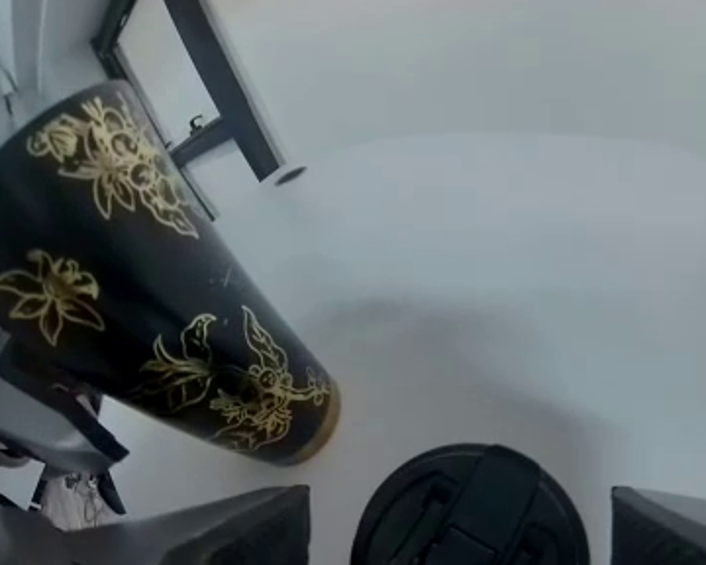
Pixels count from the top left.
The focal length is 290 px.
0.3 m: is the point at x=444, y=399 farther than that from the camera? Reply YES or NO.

NO

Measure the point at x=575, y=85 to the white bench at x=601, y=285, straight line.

Around 0.618 m

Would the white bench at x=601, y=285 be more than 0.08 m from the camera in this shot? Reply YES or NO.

YES

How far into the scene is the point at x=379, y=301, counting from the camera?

Around 0.231 m

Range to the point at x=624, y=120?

Around 0.442 m

